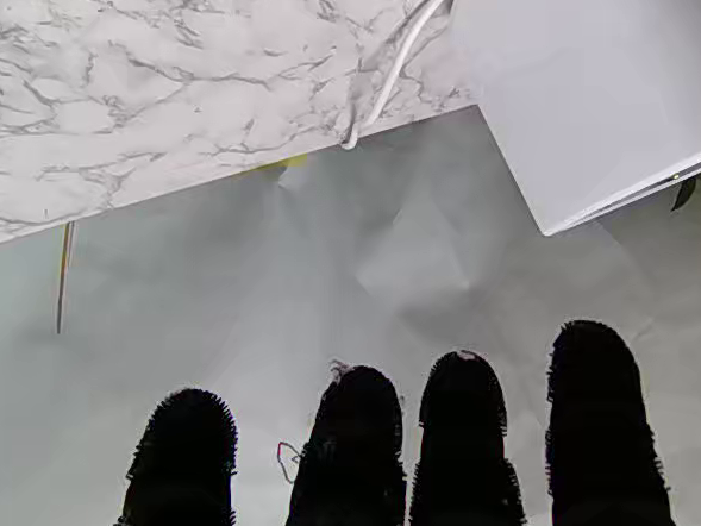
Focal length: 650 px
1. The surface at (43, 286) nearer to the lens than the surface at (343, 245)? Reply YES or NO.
YES
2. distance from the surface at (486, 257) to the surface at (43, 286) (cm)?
58.3 centimeters
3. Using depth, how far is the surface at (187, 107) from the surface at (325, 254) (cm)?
52.2 centimeters
